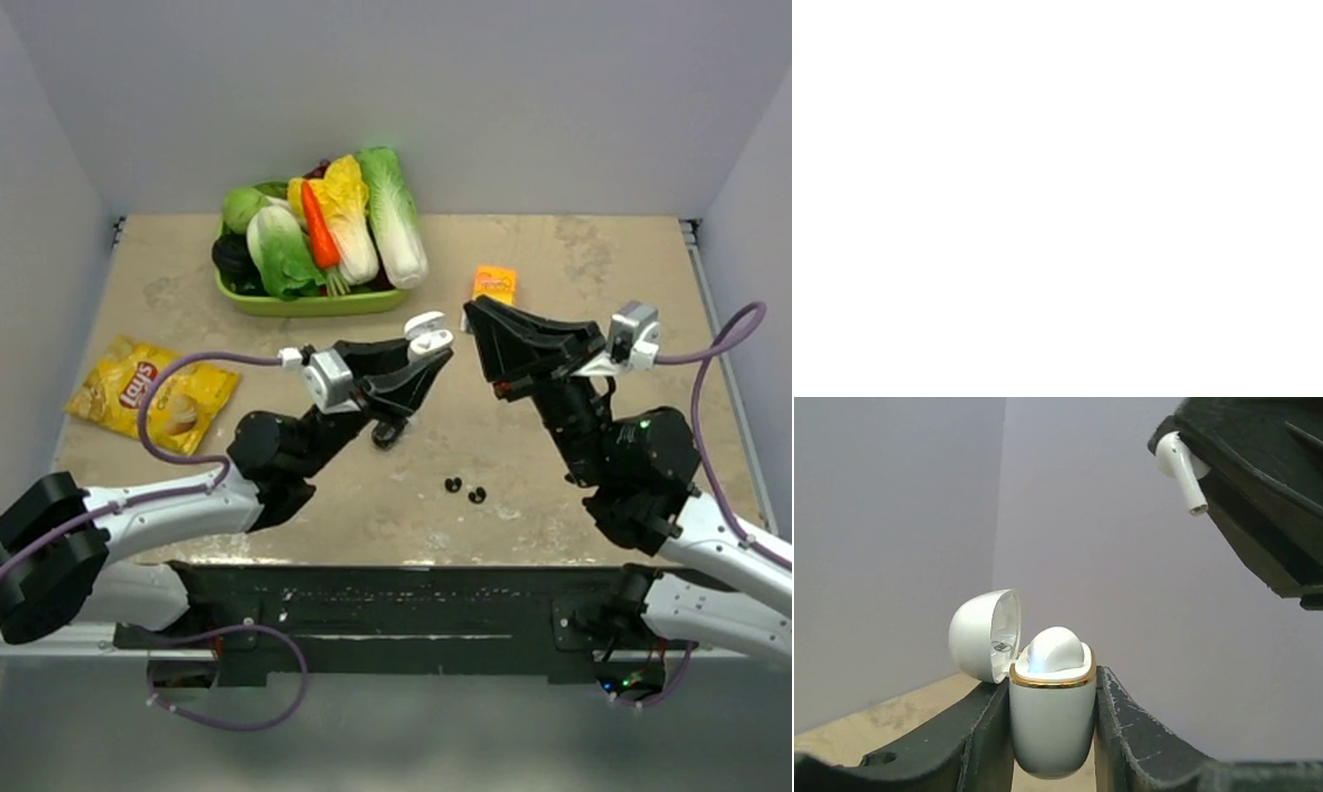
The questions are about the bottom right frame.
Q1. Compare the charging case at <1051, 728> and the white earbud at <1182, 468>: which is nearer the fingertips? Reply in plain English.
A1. Closer one's the charging case.

